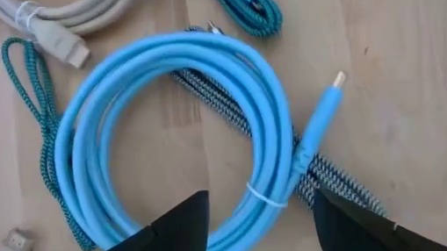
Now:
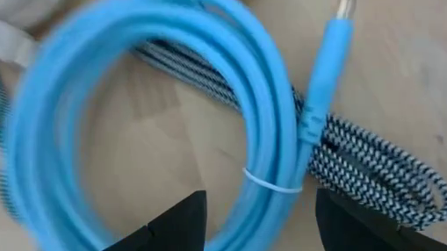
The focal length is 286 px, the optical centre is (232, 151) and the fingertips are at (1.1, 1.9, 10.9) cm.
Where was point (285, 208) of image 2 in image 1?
[273, 217]
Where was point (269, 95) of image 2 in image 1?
[275, 132]
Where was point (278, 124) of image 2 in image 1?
[278, 154]
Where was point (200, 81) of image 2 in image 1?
[221, 106]
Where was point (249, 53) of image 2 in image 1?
[265, 97]
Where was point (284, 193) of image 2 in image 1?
[274, 206]
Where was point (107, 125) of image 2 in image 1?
[139, 130]
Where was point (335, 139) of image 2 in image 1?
[317, 171]
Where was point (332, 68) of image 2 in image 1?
[324, 121]
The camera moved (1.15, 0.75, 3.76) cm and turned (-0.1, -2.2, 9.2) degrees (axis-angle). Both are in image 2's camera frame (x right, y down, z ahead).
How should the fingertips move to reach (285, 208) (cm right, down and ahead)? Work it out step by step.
In image 1: (273, 217)
Lens distortion: small
With the camera's turn undone = (273, 217) rotated by (0.1, 2.2, -9.2) degrees = (294, 209)
Shift in x = 294 - 285 = 9 px, too small to triangulate
Depth ≈ 11.1 cm
Right of the camera = (x - centre x) × depth / focal length = (285 - 232) × 11.1 / 286 = 2.1 cm
Down from the camera = (y - centre y) × depth / focal length = (208 - 151) × 11.1 / 286 = 2.2 cm
Offset = (right, down, depth) - fingertips = (2.1, 2.2, 11.1) - (1.1, 1.9, 10.9) = (1.0, 0.3, 0.2) cm
Between the fingers? yes
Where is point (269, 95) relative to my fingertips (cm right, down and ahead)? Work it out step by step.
In image 1: (275, 132)
Lens distortion: small
With the camera's turn undone = (275, 132) rotated by (0.1, 2.2, -9.2) degrees = (283, 124)
Shift in y = 124 - 95 = 29 px
Pixels from centre = 124 - 151 = -27 px
Depth = (focal length × move down - pixels from centre × move ahead) / shift = (286 × 0.75 - (-27) × 3.76) / 29 = (214.5 - (-101.52)) / 29 = 316.02 / 29 = 10.9 cm
Right of the camera = (x - centre x) × depth / focal length = (269 - 232) × 10.9 / 286 = 1.4 cm
Down from the camera = (y - centre y) × depth / focal length = (95 - 151) × 10.9 / 286 = -2.1 cm
Offset = (right, down, depth) - fingertips = (1.4, -2.1, 10.9) - (1.1, 1.9, 10.9) = (0.3, -4.0, 0.0) cm
Between the fingers? no
